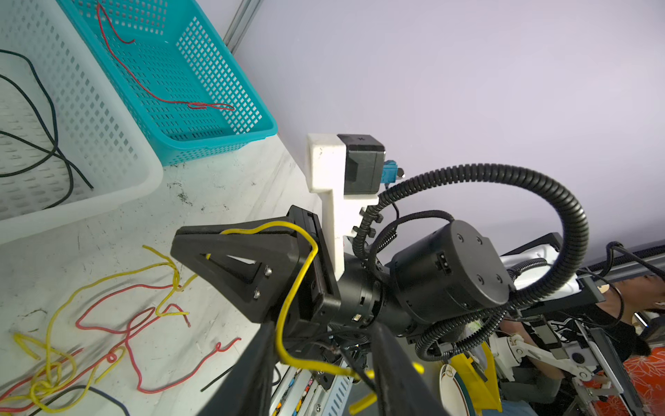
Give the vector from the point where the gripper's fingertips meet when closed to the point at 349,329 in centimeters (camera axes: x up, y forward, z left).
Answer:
(-4.3, 9.5, -1.9)

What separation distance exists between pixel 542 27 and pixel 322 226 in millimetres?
595

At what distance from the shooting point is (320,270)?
0.164m

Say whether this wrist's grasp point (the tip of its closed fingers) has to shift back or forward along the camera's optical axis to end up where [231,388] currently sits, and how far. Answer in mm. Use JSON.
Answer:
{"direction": "back", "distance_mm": 31}

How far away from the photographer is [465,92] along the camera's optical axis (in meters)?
0.526

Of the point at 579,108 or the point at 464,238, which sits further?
the point at 579,108

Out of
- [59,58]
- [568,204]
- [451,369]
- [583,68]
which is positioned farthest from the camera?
[451,369]

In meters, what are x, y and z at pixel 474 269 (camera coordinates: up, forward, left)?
(-0.040, 0.155, -0.098)

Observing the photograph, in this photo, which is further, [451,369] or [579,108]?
[451,369]

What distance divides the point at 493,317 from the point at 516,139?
484mm

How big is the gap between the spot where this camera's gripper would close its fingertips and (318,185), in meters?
0.078

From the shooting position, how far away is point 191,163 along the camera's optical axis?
1.451ft

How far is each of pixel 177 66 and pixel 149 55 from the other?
2.09 inches

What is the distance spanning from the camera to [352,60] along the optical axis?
0.607 metres

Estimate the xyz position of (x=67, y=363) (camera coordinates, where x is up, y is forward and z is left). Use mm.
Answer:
(-151, 238, 264)

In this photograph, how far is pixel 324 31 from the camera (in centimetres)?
61.3

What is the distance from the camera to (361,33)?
1.894 ft

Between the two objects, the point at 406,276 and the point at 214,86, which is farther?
the point at 214,86

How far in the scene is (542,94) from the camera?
0.473m

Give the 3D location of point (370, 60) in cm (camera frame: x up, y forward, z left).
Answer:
(33.8, 58.8, -11.1)

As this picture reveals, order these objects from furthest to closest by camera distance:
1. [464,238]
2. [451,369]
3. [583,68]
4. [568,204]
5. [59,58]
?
[451,369] > [583,68] > [59,58] > [464,238] > [568,204]

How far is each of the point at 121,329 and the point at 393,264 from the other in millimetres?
323

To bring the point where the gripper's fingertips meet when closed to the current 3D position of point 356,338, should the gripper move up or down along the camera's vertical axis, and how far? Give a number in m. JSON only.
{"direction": "down", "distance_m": 0.057}

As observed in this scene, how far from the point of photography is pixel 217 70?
1.716 ft

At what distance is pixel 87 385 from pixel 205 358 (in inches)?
4.58

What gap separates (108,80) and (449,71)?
2.009 ft

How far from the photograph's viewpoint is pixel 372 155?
139 millimetres
